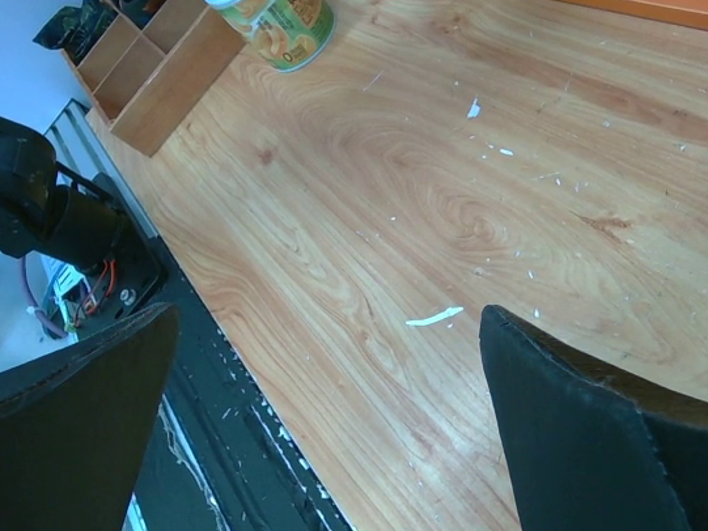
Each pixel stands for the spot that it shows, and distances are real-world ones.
The Euclidean distance from the spot at pixel [34, 103] to the spot at pixel [538, 410] measures 75.4 cm.
From the viewpoint of this photo, the spot at pixel [195, 502] is 32.1 cm away.
The distance of the spot at pixel [394, 200] from the spot at pixel [195, 502] is about 22.9 cm.
Relative to the camera, the spot at pixel [210, 97] sits at a depth of 49.3 cm.
Measured from the camera, the spot at pixel [690, 239] is 23.2 cm away.
From where the picture was taken, the spot at pixel [22, 140] is about 37.7 cm away.
